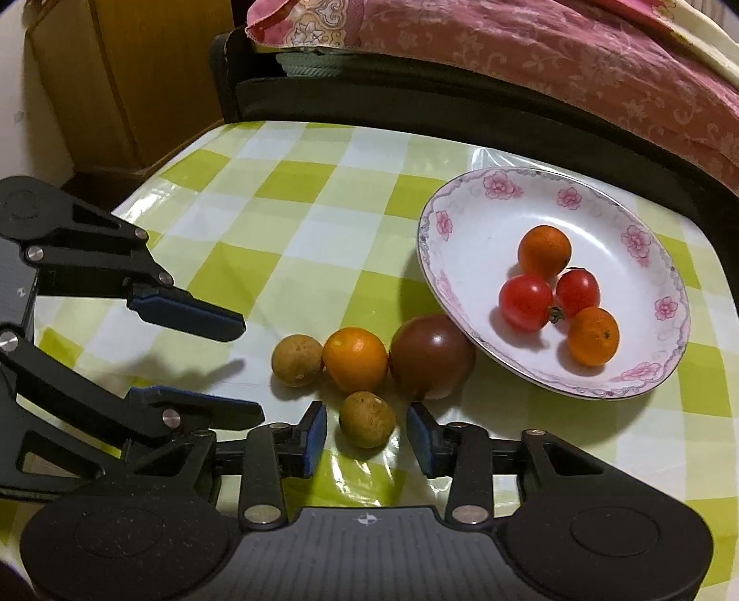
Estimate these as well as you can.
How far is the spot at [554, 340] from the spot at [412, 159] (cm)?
Close to 19.6 cm.
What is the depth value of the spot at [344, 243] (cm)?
23.7 cm, roughly.
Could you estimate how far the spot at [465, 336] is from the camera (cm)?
Roughly 15.4 cm from the viewpoint.
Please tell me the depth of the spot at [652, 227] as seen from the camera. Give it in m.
Roughly 0.234 m.
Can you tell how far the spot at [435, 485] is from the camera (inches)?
5.6 in, roughly.
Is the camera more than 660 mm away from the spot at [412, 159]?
no
